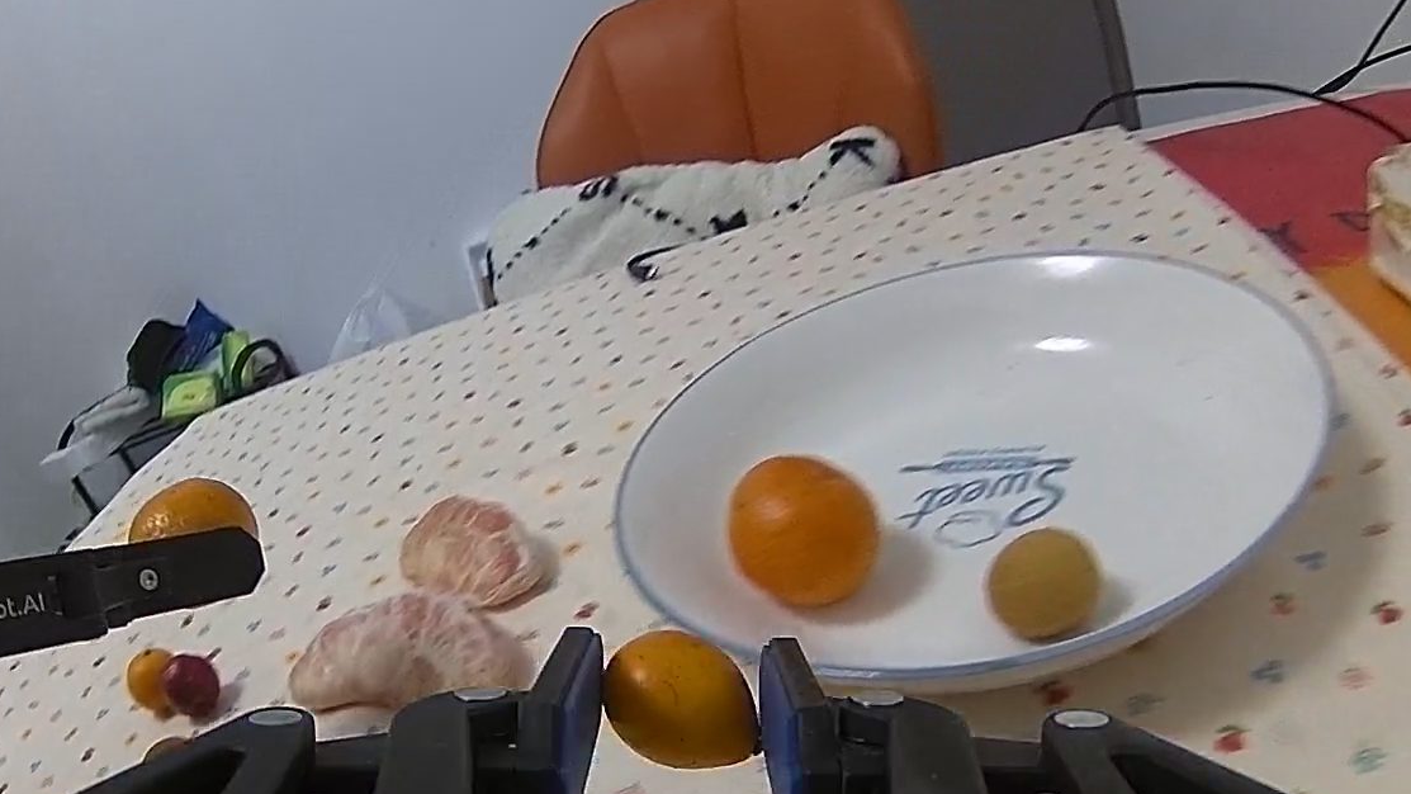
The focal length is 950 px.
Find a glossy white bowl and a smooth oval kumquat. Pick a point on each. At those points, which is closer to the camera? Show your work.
Glossy white bowl: at (1168, 350), depth ~ 27.9 cm
Smooth oval kumquat: at (681, 698), depth ~ 12.7 cm
Comparison: 12.7 < 27.9
Closer to the camera: smooth oval kumquat
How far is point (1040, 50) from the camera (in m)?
1.637
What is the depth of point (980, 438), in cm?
30.1
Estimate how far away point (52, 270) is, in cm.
194.4
